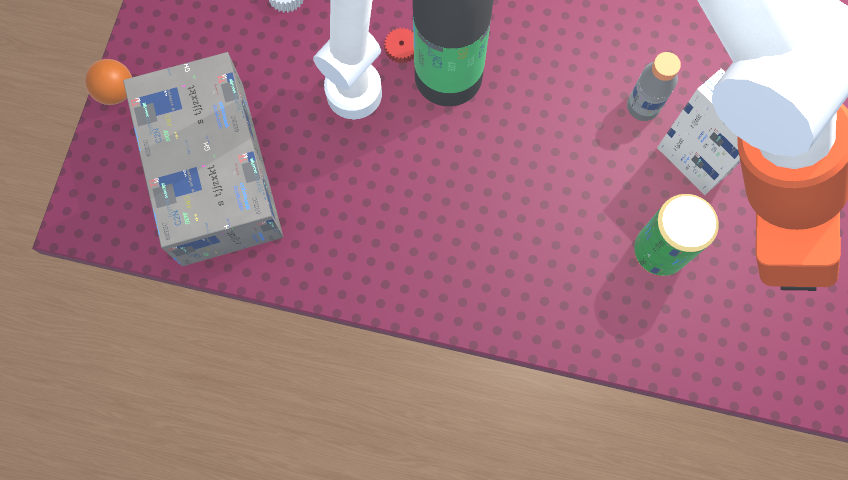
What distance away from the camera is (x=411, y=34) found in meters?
1.139

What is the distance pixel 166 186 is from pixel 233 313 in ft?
3.295

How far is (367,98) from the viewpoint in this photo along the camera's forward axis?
109.2cm

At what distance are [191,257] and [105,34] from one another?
1327 mm

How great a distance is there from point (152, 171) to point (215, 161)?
0.072 meters

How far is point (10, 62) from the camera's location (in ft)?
7.019

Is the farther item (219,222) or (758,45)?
(219,222)

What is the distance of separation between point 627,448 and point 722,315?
915mm

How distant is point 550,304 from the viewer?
1058mm

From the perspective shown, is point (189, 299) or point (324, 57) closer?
point (324, 57)

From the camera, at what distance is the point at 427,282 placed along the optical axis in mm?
1065

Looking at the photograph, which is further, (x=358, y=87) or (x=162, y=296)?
(x=162, y=296)

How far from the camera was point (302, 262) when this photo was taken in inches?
42.22

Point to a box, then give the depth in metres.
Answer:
(201, 160), 1.011 metres

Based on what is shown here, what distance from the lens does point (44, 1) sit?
218.4 cm

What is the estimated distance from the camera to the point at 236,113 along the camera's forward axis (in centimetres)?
102.7

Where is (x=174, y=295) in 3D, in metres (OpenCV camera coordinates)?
(-0.562, 0.125, 1.984)

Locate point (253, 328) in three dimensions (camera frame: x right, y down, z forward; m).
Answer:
(-0.380, 0.197, 1.964)
